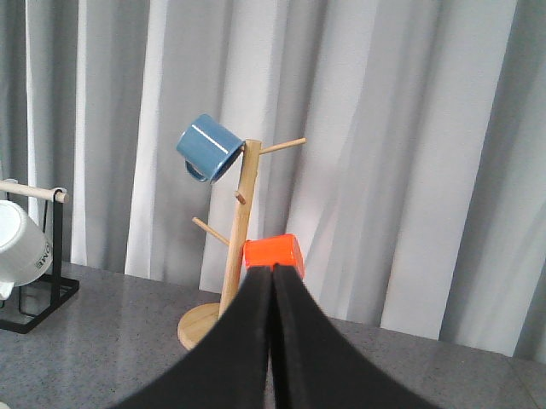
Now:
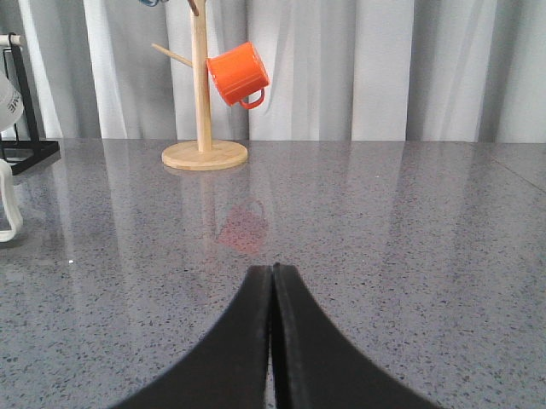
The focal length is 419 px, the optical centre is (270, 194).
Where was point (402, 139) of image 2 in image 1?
[435, 338]
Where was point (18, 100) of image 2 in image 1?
[48, 254]
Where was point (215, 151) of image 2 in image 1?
hidden
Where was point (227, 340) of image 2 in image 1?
on the gripper
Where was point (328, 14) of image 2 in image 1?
[375, 203]
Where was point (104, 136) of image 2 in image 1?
[127, 272]
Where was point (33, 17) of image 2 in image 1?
[85, 155]
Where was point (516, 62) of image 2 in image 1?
out of view
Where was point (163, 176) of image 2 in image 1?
hidden
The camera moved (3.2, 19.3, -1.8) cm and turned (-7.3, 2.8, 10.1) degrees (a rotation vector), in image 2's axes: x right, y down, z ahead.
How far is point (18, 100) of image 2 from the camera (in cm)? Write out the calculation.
Same point in image 1: (48, 254)
Lens distortion: small
Without the rotation = (48, 254) rotated by (7.3, -2.8, -10.1) degrees = (35, 241)
Disparity in y = 241 - 100 = 141 px
Pixels from centre = 241 - 194 = 47 px
Depth = (focal length × move down - pixels from centre × move ahead) / disparity = (419 × 19.3 - 47 × (-1.8)) / 141 = (8086.7 - (-84.6)) / 141 = 8171.3 / 141 = 58.0 cm
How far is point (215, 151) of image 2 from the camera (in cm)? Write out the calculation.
Same point in image 1: hidden, so can't triangulate
Depth ≈ 65.2 cm
